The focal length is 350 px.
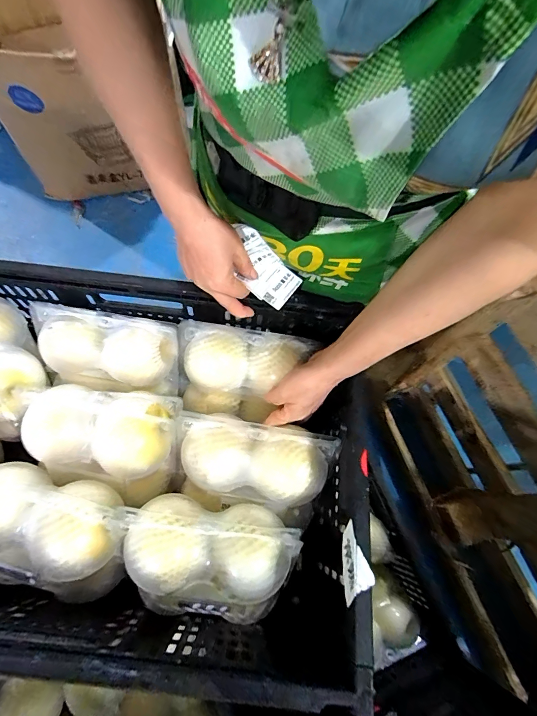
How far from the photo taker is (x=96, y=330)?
462 mm

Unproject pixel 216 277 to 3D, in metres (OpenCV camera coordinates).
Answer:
(-0.058, -0.087, 0.372)

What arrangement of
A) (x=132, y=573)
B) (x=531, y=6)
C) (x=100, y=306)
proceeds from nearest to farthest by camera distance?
(x=531, y=6), (x=132, y=573), (x=100, y=306)

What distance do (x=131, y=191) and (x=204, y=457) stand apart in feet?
5.031

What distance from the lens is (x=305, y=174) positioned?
223mm

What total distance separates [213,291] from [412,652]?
0.808 metres

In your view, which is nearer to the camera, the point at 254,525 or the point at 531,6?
the point at 531,6

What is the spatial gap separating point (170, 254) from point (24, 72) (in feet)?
2.190

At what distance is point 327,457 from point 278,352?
0.147 metres

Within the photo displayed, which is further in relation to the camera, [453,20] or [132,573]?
[132,573]

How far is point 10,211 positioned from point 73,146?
1.438 ft

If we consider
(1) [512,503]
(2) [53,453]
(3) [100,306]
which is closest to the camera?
(2) [53,453]

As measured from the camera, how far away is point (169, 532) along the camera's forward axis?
0.366 m

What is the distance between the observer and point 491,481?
955 millimetres

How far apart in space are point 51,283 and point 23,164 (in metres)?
1.535

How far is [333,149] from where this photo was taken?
0.198 meters

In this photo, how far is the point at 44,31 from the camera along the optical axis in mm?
1277

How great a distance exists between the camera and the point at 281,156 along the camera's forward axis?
21.7 centimetres

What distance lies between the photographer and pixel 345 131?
0.187 meters

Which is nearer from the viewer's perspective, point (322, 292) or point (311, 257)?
point (311, 257)

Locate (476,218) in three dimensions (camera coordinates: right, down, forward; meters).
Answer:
(0.164, -0.111, 0.278)

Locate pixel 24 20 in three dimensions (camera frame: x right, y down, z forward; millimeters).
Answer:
(-903, -1249, 1215)

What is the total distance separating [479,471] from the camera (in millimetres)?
988
